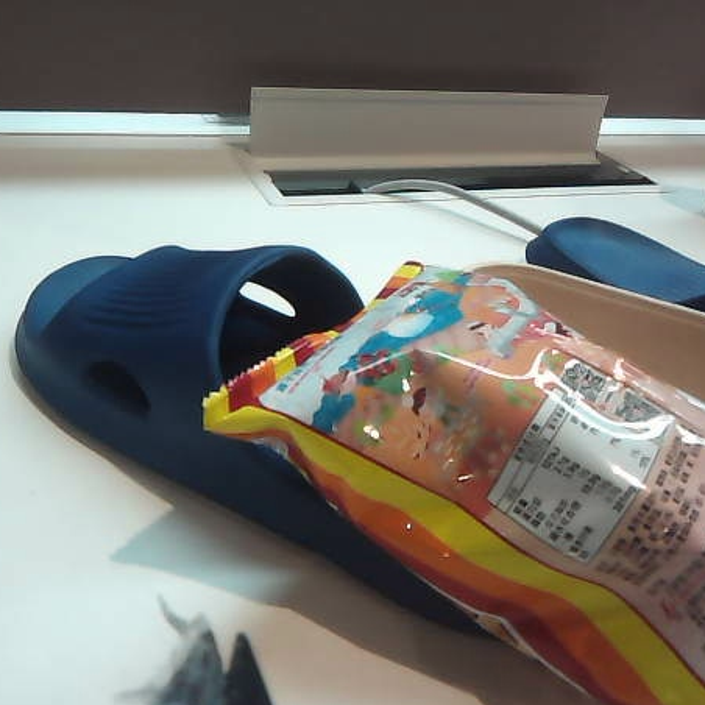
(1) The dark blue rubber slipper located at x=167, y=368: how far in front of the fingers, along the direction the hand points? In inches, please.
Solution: 6.7 in
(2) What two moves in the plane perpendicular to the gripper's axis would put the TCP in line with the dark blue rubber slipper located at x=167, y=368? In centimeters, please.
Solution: left: 3.8 cm / down: 4.7 cm
